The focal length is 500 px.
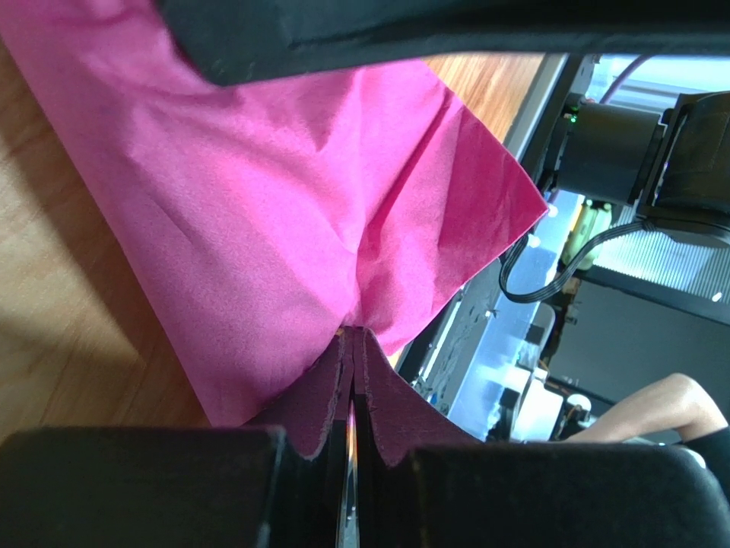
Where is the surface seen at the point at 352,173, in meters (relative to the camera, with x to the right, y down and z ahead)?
(-0.003, -0.022, 0.111)

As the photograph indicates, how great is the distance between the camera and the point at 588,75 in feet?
1.298

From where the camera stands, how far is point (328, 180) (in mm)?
105

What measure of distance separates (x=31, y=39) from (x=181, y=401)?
0.071 metres

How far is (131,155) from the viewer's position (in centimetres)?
6.8

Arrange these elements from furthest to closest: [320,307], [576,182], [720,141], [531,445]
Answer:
[576,182]
[720,141]
[320,307]
[531,445]

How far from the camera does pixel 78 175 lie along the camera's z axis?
6.6 cm

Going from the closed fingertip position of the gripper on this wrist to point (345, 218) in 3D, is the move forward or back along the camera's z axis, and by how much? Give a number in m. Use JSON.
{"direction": "back", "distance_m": 0.032}

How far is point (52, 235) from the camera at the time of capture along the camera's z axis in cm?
6.6

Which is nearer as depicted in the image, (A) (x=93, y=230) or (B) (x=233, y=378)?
(A) (x=93, y=230)

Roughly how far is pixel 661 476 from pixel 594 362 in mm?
4952

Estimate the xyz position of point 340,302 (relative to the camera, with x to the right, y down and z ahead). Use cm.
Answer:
(-0.6, 0.7, 12.4)

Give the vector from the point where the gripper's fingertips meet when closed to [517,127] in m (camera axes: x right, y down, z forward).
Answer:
(0.094, -0.107, 0.145)

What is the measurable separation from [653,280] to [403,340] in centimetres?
491.5

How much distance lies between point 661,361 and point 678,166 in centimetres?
470.4

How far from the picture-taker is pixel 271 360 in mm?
105

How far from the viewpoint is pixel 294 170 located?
9.7 cm

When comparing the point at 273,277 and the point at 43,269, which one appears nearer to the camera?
the point at 43,269

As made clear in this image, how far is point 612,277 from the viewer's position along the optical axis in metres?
4.503

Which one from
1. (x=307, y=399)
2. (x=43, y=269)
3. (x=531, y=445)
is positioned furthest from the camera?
(x=307, y=399)

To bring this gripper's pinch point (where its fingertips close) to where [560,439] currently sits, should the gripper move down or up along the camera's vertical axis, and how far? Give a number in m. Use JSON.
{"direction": "down", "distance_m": 0.294}

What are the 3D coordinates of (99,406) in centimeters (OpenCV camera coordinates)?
(-4.5, 2.3, 8.2)

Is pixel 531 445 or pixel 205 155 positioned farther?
pixel 205 155

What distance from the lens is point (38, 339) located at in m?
0.069

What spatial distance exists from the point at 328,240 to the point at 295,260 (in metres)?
0.012

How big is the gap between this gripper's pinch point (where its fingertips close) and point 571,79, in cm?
28.3

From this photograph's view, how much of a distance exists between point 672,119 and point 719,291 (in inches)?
191.79
